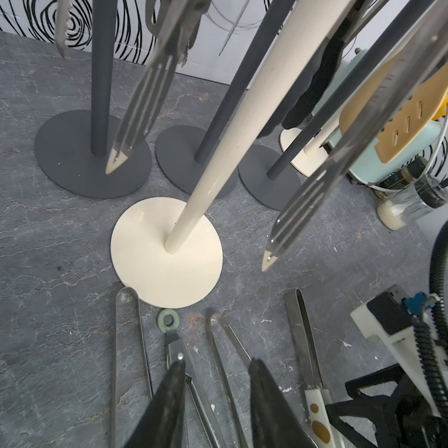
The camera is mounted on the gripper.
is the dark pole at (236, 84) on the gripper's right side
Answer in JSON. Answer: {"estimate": true}
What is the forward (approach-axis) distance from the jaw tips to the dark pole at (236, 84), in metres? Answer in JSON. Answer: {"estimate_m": 0.275}
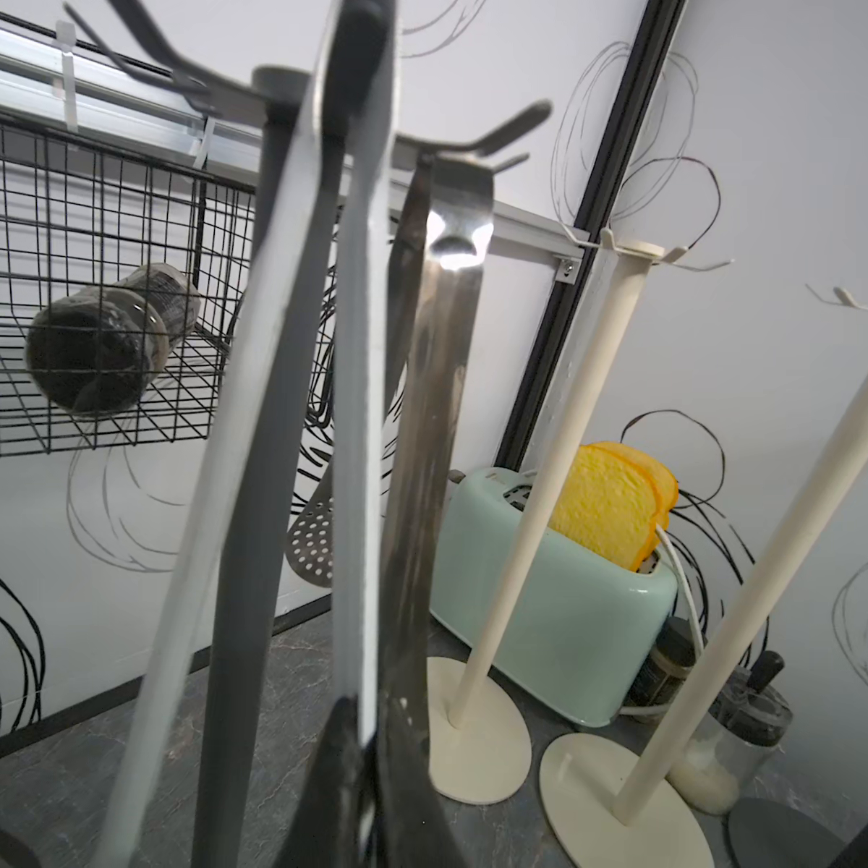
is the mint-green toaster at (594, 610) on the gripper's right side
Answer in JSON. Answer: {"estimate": true}
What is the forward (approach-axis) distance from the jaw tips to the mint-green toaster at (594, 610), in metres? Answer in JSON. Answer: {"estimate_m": 0.263}
